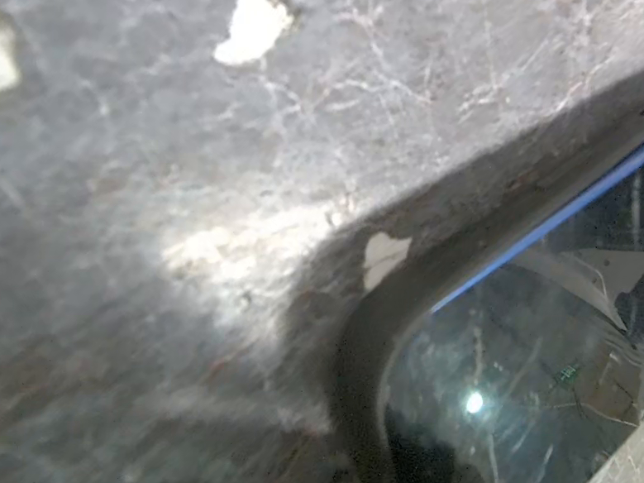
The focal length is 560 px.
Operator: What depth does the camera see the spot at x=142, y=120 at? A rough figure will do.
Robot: Approximately 66 mm
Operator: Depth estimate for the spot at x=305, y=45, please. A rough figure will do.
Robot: Approximately 74 mm
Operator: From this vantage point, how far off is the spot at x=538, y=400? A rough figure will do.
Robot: Approximately 104 mm
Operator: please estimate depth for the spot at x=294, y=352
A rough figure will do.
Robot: Approximately 88 mm
